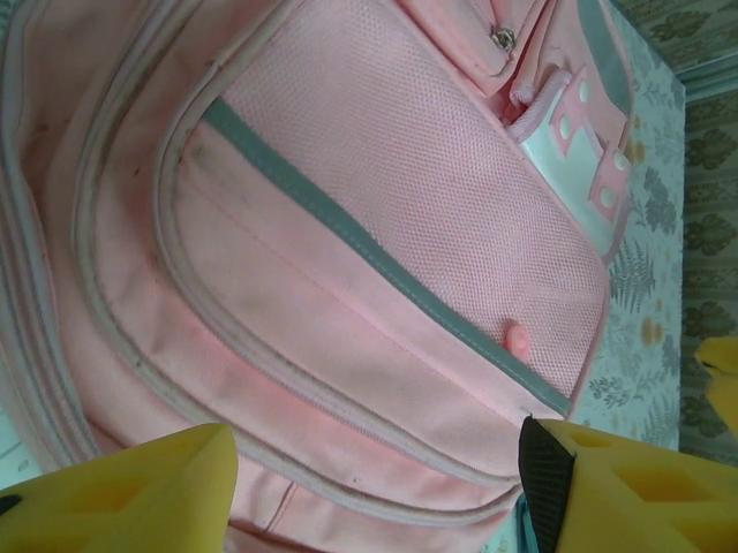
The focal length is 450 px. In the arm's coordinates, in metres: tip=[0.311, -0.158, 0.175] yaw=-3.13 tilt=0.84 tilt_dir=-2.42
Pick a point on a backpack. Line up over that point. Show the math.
Backpack: pixel (316, 225)
Going straight down, the gripper lands at: (233, 389)
Error right in the picture: about 0.030 m
Error up in the picture: about 0.059 m
Picture right, in the arm's axes = (cos(yaw), sin(yaw)) = (cos(-3.13), sin(-3.13)) = (-1.000, -0.012)
Picture up, in the arm's axes = (-sin(yaw), cos(yaw)) = (0.012, -1.000)
Move = error right * picture right + error up * picture up = 0.030 * (-1.000, -0.012) + 0.059 * (0.012, -1.000) = (-0.029, -0.059) m
Goal = tip + move = (0.311, -0.158) + (-0.029, -0.059) = (0.282, -0.217) m
Distance to move = sqrt((-0.029)^2 + (-0.059)^2) = 0.066 m
Lined up before moving (within 0.02 m)? 0.066 >= 0.02, so no
